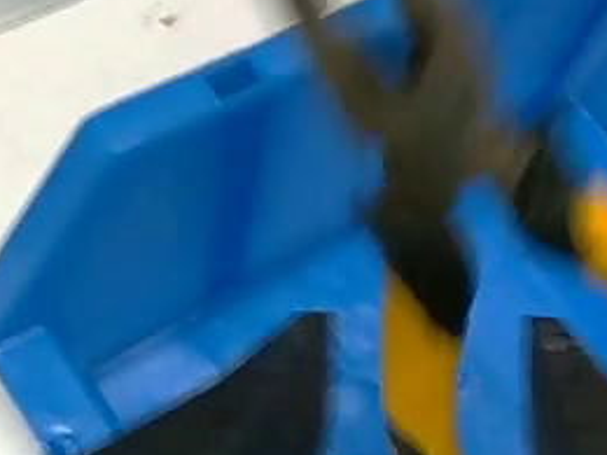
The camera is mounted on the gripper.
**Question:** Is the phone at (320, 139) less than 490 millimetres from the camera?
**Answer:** This photo doesn't show any phone.

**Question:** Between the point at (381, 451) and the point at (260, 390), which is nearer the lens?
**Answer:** The point at (260, 390)

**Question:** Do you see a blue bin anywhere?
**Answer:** Yes

